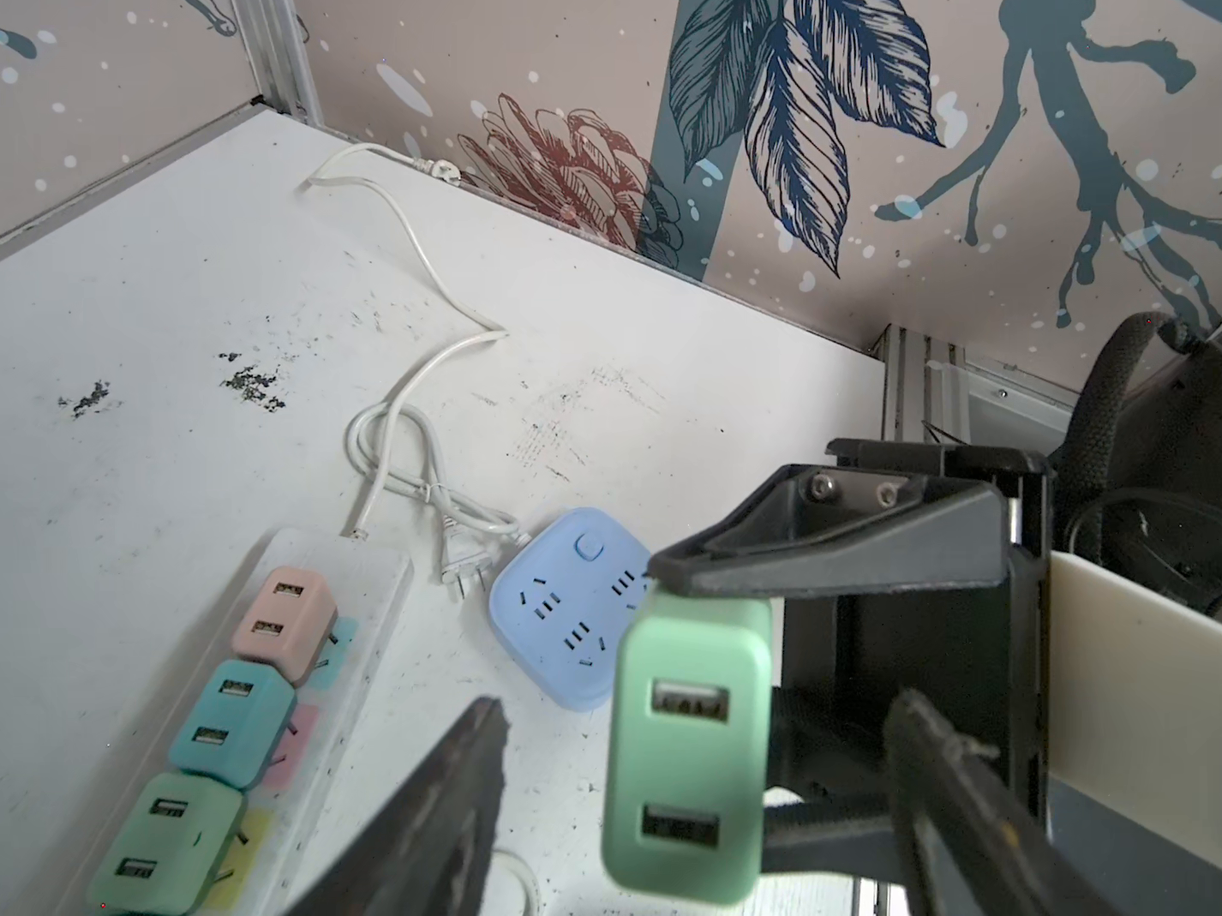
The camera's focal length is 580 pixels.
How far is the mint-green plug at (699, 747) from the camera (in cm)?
9.2
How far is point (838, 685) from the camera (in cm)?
16.7
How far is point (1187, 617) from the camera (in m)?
0.11
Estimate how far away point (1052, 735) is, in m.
0.14
